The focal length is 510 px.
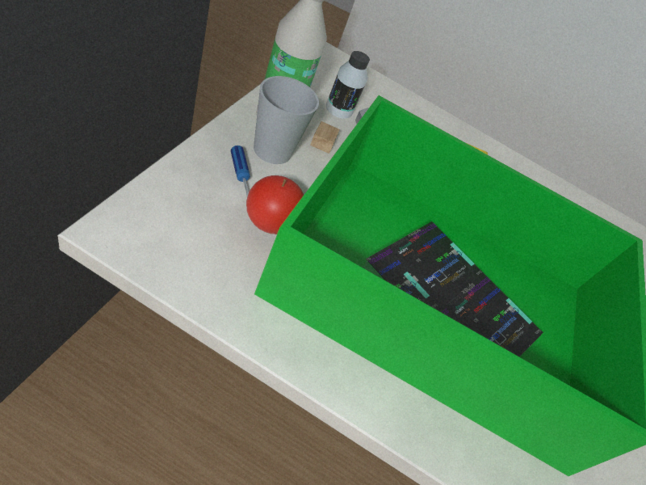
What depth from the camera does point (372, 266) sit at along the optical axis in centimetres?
61.9

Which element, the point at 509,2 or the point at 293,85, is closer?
the point at 293,85

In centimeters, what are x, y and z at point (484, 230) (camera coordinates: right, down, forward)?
(24.0, -1.7, 75.0)

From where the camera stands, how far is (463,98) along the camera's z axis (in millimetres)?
1106

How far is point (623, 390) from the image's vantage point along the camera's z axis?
1.739ft

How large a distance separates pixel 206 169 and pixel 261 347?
0.26 metres

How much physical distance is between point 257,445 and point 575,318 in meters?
0.91

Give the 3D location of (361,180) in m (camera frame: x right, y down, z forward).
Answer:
(0.057, -0.092, 0.750)

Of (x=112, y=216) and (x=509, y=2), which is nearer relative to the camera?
(x=112, y=216)

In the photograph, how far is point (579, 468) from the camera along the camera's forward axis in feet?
1.76

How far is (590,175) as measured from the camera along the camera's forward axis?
1.09 m

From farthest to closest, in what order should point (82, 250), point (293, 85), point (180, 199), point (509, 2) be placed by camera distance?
1. point (509, 2)
2. point (293, 85)
3. point (180, 199)
4. point (82, 250)

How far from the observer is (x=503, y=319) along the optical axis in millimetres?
631

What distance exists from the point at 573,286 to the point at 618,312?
0.14 m

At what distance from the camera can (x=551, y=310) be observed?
70.3 cm

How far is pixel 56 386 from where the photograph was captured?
125.8cm

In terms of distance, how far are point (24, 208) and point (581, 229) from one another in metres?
0.90

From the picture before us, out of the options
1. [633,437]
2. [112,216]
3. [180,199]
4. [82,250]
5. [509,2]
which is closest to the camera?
[633,437]

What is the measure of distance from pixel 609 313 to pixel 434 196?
0.27 metres

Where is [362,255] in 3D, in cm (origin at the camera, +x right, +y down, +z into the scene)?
(5.1, 1.6, 65.8)

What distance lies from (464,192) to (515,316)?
0.618 feet

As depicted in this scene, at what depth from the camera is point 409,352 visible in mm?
527
